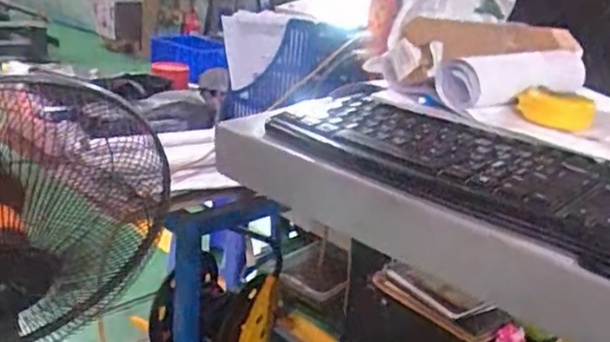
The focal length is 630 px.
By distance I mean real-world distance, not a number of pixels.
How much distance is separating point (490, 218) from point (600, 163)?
139 mm

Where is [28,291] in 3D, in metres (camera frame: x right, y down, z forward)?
(-0.303, 0.132, 0.694)

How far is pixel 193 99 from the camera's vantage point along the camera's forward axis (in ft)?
4.469

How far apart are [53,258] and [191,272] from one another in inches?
40.52

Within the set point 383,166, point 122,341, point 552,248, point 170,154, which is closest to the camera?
point 552,248

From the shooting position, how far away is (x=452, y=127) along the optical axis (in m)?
0.599

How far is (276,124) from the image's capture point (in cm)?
63.0

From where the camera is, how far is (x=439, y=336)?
880 millimetres

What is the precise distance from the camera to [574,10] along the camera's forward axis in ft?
3.560

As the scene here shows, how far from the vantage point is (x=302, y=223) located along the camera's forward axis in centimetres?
267.6

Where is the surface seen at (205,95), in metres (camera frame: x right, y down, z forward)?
(-0.215, -0.164, 1.371)

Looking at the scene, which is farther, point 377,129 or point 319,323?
point 319,323

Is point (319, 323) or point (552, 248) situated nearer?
point (552, 248)

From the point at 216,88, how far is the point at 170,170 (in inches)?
14.07

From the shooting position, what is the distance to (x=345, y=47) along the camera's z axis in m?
1.231

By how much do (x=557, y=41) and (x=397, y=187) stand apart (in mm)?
414

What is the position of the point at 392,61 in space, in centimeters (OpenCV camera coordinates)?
(9.1, -11.5, 66.4)

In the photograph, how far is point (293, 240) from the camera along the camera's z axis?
2.687m

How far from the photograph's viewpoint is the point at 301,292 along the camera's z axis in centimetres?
235.9

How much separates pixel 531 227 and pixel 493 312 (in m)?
0.415

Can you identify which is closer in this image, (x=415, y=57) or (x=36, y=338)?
(x=415, y=57)

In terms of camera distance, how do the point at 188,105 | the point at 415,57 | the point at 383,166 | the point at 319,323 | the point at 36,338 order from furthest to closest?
the point at 319,323 > the point at 188,105 > the point at 36,338 > the point at 415,57 > the point at 383,166
